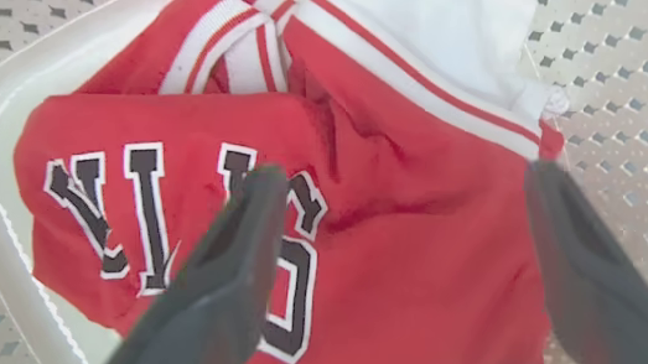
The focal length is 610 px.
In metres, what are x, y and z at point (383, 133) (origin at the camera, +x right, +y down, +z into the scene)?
(0.022, -0.019, 0.232)

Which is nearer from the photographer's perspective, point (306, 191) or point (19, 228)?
point (306, 191)

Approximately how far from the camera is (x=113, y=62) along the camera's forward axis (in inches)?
10.71

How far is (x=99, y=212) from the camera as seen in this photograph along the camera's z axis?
236mm

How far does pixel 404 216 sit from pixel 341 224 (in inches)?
0.94

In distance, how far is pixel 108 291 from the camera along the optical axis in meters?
0.250

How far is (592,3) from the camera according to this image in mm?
204

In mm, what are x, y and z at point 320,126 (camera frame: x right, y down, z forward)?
(-1, -20, 229)

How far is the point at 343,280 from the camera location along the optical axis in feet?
0.709

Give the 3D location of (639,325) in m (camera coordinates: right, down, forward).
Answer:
(0.036, 0.017, 0.067)

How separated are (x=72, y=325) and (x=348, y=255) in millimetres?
144

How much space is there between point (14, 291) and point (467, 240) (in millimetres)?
198

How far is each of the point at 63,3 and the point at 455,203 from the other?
17.1cm

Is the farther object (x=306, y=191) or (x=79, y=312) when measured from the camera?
(x=79, y=312)

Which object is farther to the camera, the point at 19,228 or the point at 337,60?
the point at 19,228

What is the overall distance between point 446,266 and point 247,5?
5.02 inches

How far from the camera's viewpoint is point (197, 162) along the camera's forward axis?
0.743 ft

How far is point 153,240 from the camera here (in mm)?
237

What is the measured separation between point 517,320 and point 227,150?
0.389 ft

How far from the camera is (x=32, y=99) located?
280 millimetres

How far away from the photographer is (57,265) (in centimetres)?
27.1
